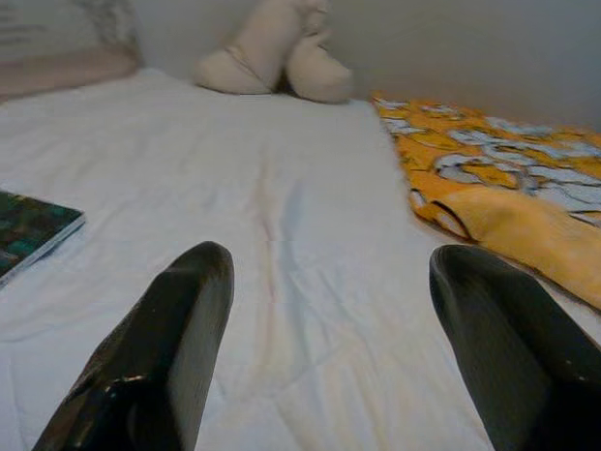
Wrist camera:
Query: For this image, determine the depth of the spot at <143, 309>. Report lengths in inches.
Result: 2.7 in
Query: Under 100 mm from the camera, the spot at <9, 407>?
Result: nope
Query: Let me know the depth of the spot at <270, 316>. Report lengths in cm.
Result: 30.9 cm
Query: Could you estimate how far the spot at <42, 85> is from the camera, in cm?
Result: 88.4 cm
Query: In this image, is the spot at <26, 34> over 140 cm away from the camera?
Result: nope
